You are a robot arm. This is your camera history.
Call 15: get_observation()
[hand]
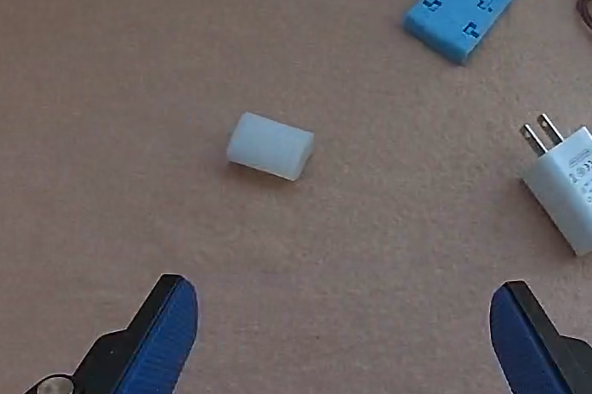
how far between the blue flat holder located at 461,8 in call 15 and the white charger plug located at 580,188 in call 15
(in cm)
11.2cm
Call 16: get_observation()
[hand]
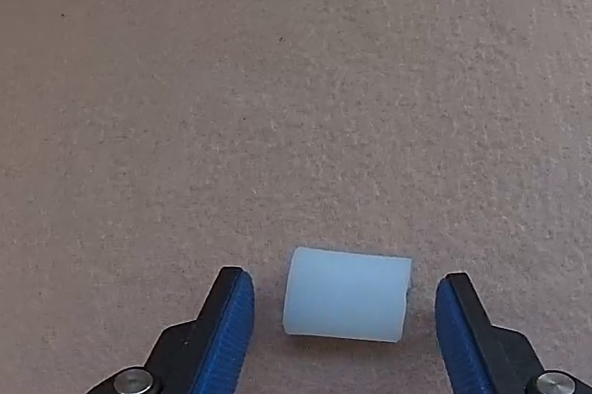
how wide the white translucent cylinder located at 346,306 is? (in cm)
2.8cm
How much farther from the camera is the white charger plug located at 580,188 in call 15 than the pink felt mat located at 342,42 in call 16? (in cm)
4.0cm
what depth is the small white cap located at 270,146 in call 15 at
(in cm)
19.8cm
